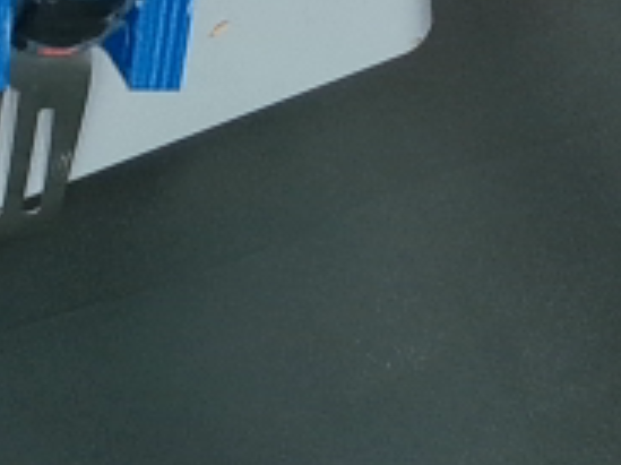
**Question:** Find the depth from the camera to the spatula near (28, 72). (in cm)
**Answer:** 27 cm

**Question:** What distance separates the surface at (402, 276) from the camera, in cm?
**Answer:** 46 cm

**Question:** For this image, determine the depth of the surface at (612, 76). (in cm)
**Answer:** 50 cm

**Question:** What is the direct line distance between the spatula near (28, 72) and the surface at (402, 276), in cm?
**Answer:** 23 cm

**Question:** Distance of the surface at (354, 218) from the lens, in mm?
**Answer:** 478 mm

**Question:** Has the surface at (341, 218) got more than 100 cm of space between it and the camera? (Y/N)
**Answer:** N

